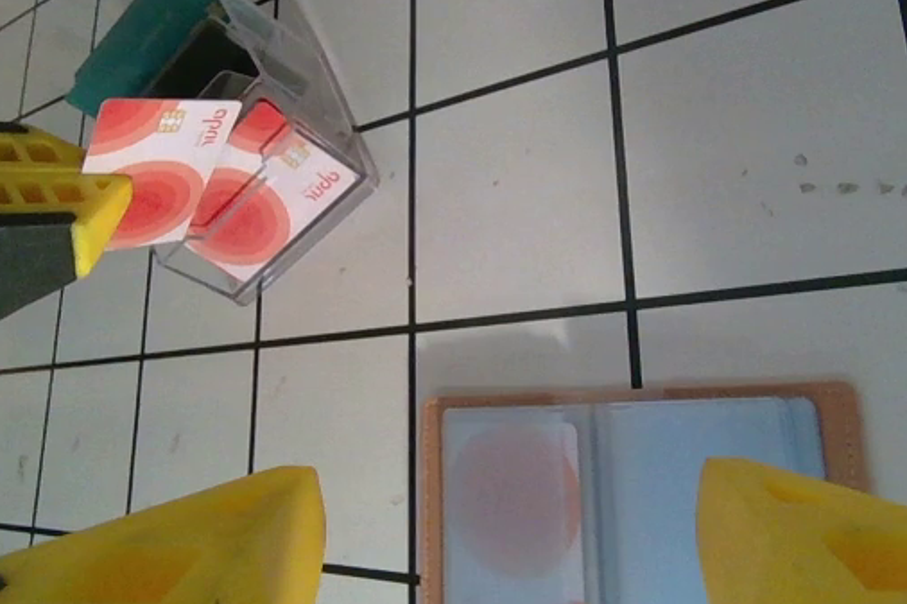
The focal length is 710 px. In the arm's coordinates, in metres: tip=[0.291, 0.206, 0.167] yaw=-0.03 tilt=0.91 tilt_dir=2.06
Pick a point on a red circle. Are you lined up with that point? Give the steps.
Red circle: at (517, 483)
Where the gripper would land, going straight down: (777, 469)
Error right in the image ≈ -0.089 m
Error up in the image ≈ -0.004 m
Image right, in the arm's axes = (cos(yaw), sin(yaw)) = (cos(-0.03), sin(-0.03)) = (1.000, -0.030)
Image up, in the arm's axes = (-sin(yaw), cos(yaw)) = (0.030, 1.000)
Move = error right × image right + error up × image up = -0.089 × (1.000, -0.030) + (-0.004) × (0.030, 1.000) = (-0.089, -0.001) m
Goal = tip + move = (0.291, 0.206) + (-0.089, -0.001) = (0.202, 0.205) m
Length of the move = √((-0.089)² + (-0.001)²) = 0.089 m
Lined up (within 0.02 m)? 0.089 ≥ 0.02, so no
